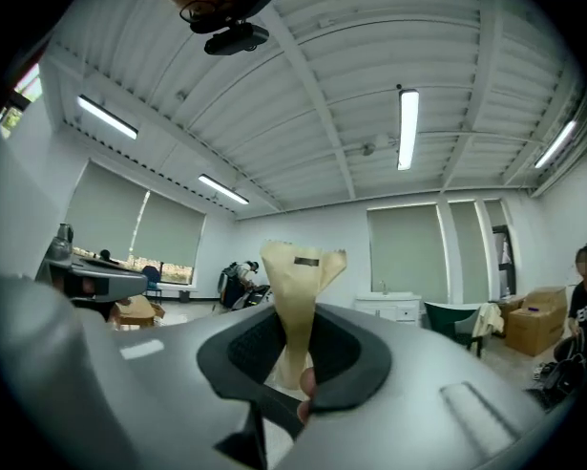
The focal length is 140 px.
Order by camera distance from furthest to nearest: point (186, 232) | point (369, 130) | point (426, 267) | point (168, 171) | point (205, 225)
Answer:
point (205, 225) → point (186, 232) → point (168, 171) → point (426, 267) → point (369, 130)

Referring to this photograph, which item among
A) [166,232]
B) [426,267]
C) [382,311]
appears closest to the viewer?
[382,311]

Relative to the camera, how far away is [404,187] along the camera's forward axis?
2.336 meters

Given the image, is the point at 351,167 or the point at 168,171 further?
the point at 168,171

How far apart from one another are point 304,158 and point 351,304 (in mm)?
2723

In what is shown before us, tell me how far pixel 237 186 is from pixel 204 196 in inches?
55.61

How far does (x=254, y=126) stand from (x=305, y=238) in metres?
2.439

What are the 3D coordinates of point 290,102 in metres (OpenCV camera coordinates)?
(-0.041, -1.475, 1.264)

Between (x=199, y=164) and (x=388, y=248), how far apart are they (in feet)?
13.160

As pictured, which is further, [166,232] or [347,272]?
[166,232]

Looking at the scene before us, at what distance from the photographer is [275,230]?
382.1 centimetres

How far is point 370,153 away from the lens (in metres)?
1.458

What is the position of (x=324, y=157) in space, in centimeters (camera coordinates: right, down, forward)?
(49.0, -122.0, 205.6)

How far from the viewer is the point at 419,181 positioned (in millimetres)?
2177

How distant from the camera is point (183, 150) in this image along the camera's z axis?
1.925 m

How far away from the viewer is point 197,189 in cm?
322.8

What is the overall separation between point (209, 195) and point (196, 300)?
2896 millimetres

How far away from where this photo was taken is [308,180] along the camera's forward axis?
268.5 cm

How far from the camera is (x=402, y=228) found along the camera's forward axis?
246.6 cm

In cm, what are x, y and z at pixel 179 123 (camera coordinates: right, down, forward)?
(-162.0, -155.7, 141.2)

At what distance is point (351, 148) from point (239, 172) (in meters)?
2.005

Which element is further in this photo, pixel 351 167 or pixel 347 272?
pixel 347 272

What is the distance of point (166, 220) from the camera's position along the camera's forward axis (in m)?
2.986
